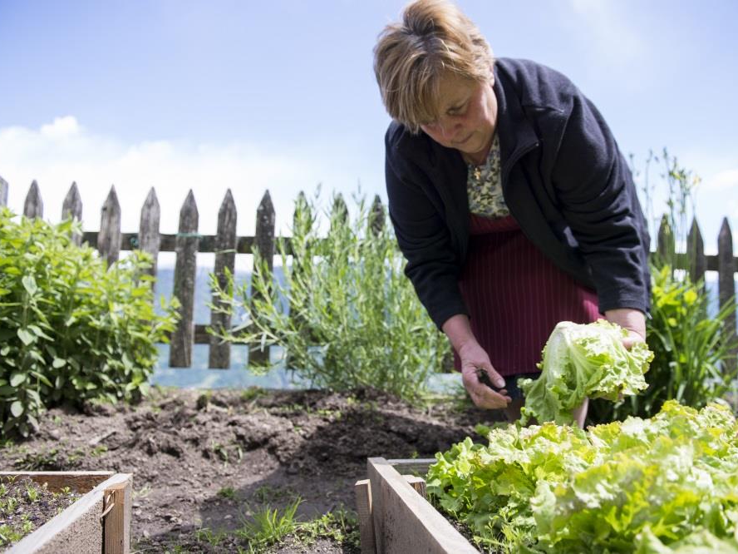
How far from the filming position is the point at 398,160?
2.70 meters

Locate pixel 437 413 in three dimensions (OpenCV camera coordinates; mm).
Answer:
(455, 905, 4104)

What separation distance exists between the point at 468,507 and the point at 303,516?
95 centimetres

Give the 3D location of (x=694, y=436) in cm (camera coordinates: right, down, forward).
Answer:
(76, 37, 144)

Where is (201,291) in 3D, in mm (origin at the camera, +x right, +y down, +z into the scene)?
(-1576, 137, 5870)

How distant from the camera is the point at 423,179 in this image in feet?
8.82

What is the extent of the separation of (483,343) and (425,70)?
4.59ft

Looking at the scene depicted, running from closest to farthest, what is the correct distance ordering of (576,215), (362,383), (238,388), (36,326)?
(576,215), (36,326), (362,383), (238,388)

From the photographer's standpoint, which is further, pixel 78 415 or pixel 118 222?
pixel 118 222

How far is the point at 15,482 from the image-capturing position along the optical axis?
1916 millimetres

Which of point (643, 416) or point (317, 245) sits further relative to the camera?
point (317, 245)

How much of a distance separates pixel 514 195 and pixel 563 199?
20cm

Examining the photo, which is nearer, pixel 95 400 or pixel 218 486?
pixel 218 486

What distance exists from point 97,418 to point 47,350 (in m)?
0.46

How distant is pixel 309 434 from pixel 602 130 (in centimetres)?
207

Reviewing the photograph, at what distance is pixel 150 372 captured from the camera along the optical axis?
4.08m

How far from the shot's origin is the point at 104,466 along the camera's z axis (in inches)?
115

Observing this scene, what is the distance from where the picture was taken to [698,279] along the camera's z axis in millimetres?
6450

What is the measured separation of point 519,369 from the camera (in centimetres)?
282

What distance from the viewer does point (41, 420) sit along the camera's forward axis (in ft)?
10.8

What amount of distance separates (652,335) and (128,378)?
3.12 metres

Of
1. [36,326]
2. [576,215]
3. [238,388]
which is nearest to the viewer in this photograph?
[576,215]

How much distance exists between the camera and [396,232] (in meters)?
3.05
